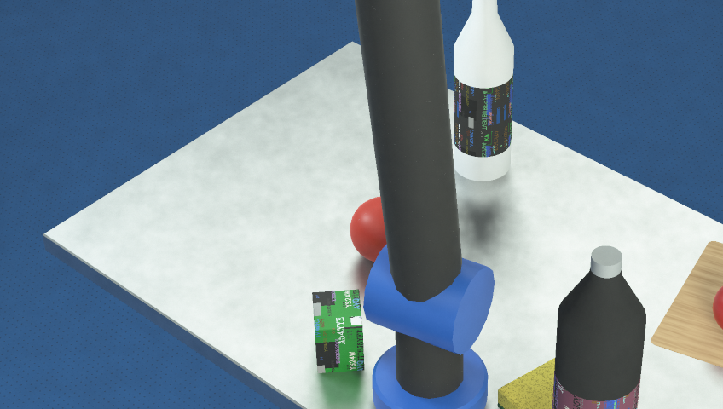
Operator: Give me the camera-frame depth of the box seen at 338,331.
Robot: About 1.9 m
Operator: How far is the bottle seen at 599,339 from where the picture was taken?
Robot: About 1.7 m
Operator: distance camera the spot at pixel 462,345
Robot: About 1.8 m
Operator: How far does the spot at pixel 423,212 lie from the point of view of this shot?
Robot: About 1.7 m
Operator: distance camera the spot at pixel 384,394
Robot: About 1.9 m
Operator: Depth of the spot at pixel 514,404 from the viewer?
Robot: About 1.9 m
